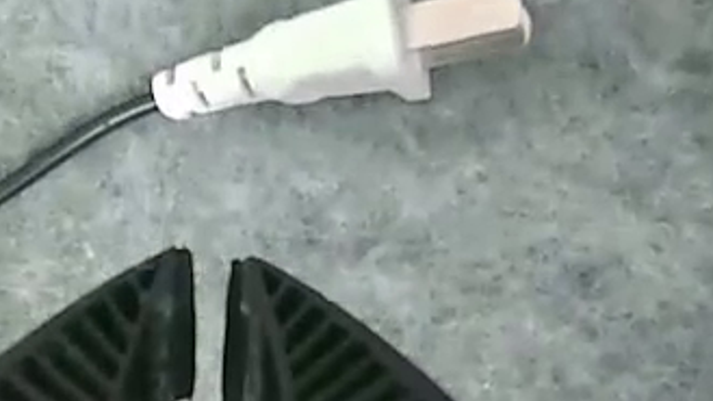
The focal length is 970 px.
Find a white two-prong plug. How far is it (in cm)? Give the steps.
Location: (313, 61)
Edge pixels: (208, 53), (530, 27)
Apparent size = √((530 − 208)² + (53 − 27)²) = 323 px
Real size ≈ 4.7 cm
Depth = focal length × real size / apparent size = 970 × 4.7 / 323 = 14.1 cm
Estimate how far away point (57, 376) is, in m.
0.101
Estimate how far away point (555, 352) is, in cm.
15.5
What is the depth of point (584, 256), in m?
0.152
